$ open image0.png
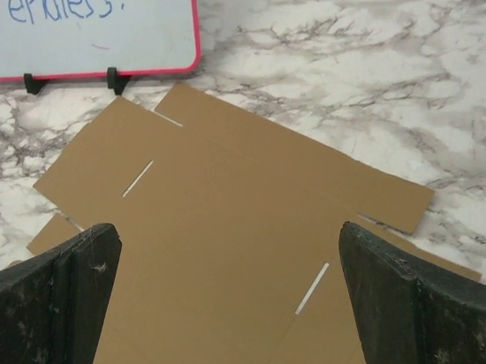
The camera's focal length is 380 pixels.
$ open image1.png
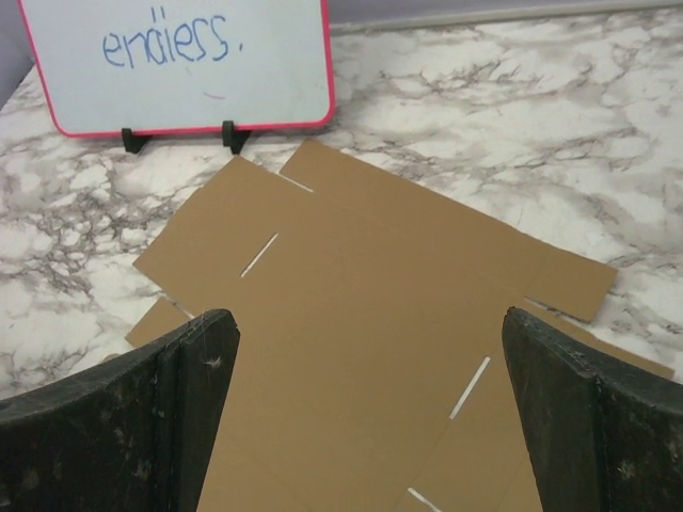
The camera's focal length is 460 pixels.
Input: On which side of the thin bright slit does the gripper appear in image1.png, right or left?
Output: left
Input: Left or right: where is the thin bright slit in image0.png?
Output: right
